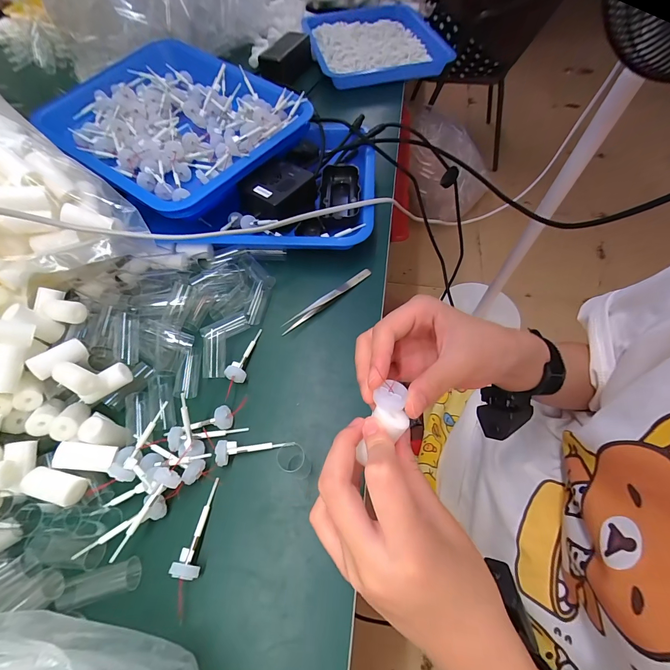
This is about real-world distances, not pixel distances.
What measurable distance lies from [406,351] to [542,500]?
0.856 ft

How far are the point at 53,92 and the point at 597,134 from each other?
1.086m

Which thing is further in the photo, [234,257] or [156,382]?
[234,257]

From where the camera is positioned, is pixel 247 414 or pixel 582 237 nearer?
pixel 247 414

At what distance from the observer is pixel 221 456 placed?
0.272 meters

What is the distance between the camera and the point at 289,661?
22.0 centimetres

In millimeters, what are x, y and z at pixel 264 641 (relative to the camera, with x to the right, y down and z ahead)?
(-49, 214, 222)

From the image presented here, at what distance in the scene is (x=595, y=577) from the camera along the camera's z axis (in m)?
0.241

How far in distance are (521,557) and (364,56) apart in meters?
0.926

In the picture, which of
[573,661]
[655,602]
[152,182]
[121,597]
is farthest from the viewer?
[152,182]

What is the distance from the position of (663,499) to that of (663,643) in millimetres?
80

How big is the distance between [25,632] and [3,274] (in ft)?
0.917

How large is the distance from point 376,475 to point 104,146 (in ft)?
1.689

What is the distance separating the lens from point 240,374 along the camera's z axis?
1.021ft

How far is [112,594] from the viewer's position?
231 millimetres

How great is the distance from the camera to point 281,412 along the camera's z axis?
306 mm

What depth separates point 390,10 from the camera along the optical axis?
775 millimetres

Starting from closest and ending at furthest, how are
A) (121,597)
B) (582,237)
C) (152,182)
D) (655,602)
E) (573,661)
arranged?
(655,602)
(121,597)
(573,661)
(152,182)
(582,237)

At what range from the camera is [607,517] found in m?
0.251

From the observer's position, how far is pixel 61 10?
596 millimetres

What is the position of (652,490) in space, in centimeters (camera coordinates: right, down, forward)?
(21.9, 10.7, 21.9)

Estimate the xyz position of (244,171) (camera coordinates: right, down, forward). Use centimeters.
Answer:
(-11.0, -19.9, 38.8)
